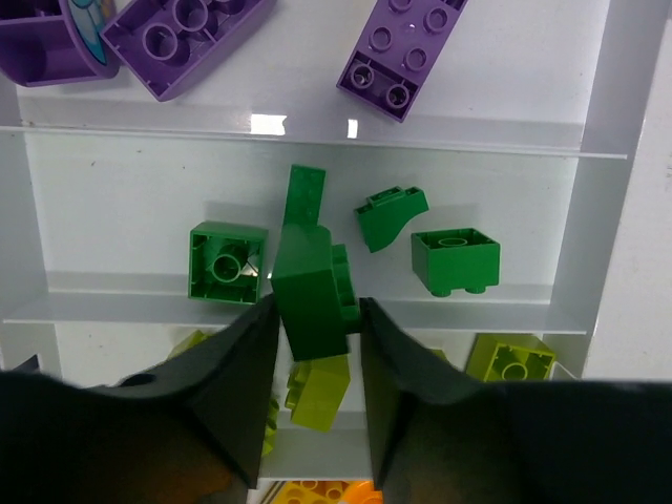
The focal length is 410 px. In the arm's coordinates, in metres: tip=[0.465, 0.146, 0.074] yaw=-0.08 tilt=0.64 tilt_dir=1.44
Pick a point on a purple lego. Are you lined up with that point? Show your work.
Purple lego: pixel (404, 36)
Going straight down, the gripper lands at: (318, 303)
Gap right in the image ≈ 0.034 m
Gap up in the image ≈ 0.099 m
Image right, in the arm's axes = (cos(yaw), sin(yaw)) = (cos(-0.08), sin(-0.08)) = (0.997, -0.080)
Image up, in the arm's axes = (-sin(yaw), cos(yaw)) = (0.080, 0.997)
Move = gap right × image right + gap up × image up = 0.034 × (0.997, -0.080) + 0.099 × (0.080, 0.997) = (0.042, 0.096) m
New position = tip + move = (0.465, 0.146) + (0.042, 0.096) = (0.507, 0.242) m
Length of the move = √(0.042² + 0.096²) = 0.105 m
Lined up (within 0.02 m)? 0.105 ≥ 0.02, so no
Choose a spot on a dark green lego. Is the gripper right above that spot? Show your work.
Dark green lego: pixel (225, 251)
Going straight down, the gripper lands at: (318, 303)
Gap right in the image ≈ -0.042 m
Gap up in the image ≈ 0.011 m
Image right, in the arm's axes = (cos(yaw), sin(yaw)) = (cos(-0.08), sin(-0.08)) = (0.997, -0.080)
Image up, in the arm's axes = (-sin(yaw), cos(yaw)) = (0.080, 0.997)
Move = gap right × image right + gap up × image up = -0.042 × (0.997, -0.080) + 0.011 × (0.080, 0.997) = (-0.041, 0.014) m
New position = tip + move = (0.465, 0.146) + (-0.041, 0.014) = (0.424, 0.160) m
Length of the move = √((-0.041)² + 0.014²) = 0.043 m
Lined up (within 0.02 m)? 0.043 ≥ 0.02, so no
